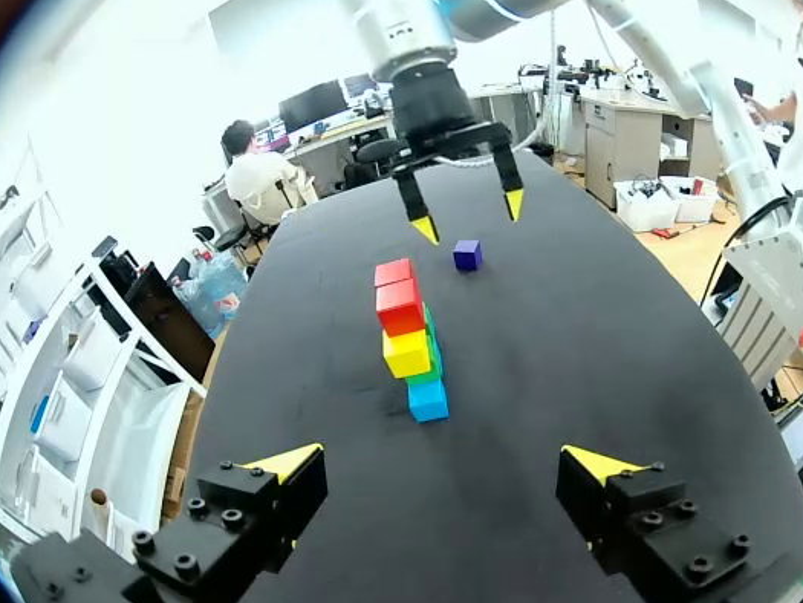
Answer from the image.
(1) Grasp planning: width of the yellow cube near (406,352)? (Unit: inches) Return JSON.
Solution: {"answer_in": 1.3}
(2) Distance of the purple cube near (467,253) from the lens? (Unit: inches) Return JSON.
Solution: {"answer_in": 16.4}
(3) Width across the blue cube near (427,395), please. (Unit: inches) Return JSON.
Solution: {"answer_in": 1.3}
